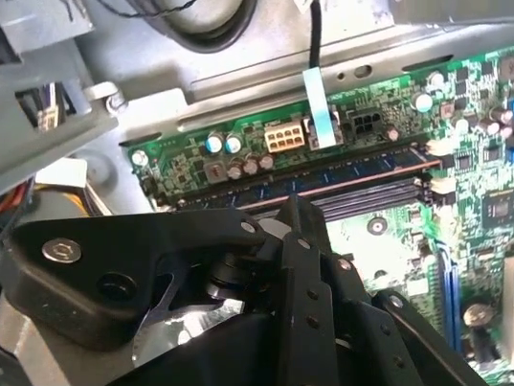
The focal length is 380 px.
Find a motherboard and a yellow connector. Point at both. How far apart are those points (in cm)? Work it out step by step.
Motherboard: pixel (447, 186), depth ~ 19.3 cm
Yellow connector: pixel (285, 136), depth ~ 18.8 cm
Offset in the image plane ~ 8.6 cm
Depth offset = 19.3 - 18.8 = 0.5 cm
Distance = sqrt(offset in the image plane**2 + depth offset**2) = sqrt(8.6**2 + 0.5**2) = 8.6 cm
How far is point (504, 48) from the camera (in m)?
0.18
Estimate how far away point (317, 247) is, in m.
0.12
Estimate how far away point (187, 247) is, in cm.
9.1
